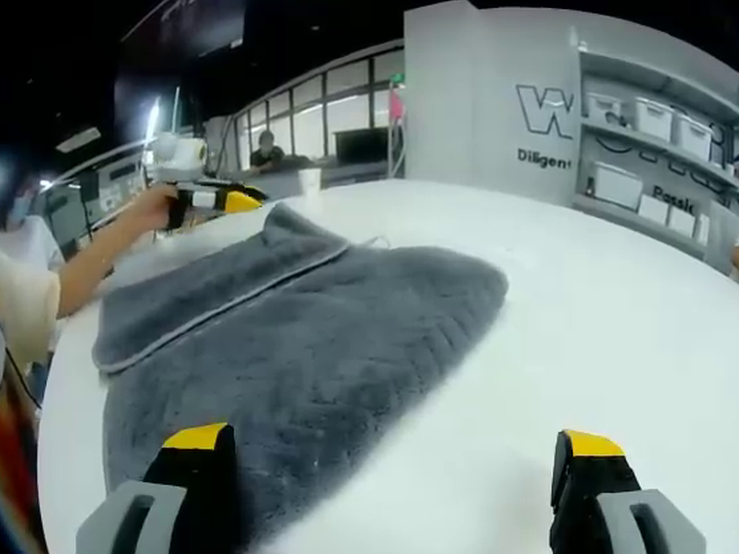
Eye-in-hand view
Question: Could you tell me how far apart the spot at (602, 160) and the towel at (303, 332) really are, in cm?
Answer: about 259.9 cm

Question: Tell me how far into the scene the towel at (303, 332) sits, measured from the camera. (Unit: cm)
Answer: about 20.9 cm

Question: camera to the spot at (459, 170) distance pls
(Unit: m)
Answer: about 2.468 m

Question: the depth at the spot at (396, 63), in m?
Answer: about 2.930 m

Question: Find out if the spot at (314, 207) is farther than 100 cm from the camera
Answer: no

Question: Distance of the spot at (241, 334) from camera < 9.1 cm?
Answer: no

